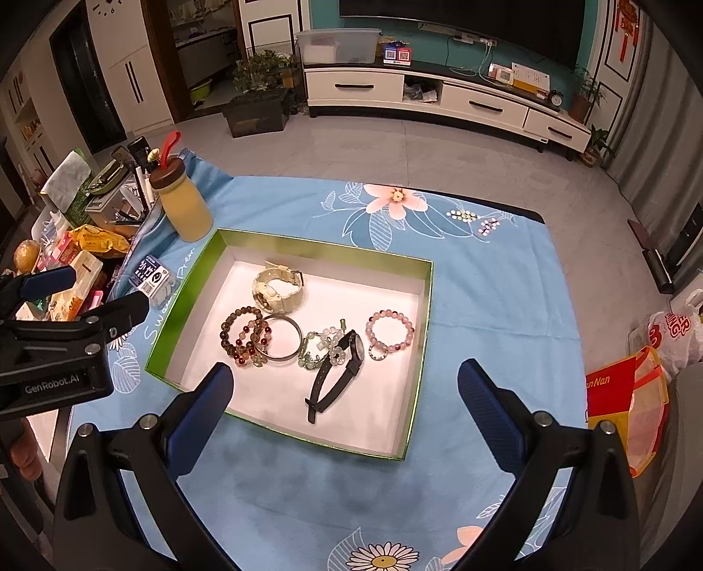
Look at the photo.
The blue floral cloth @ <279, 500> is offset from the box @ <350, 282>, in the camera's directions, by 77 millimeters left, 237 millimeters down and 140 millimeters back.
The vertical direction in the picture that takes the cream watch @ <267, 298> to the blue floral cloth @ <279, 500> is down.
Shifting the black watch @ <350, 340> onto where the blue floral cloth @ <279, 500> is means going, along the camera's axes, 77 millimeters left, 174 millimeters down and 71 millimeters back.
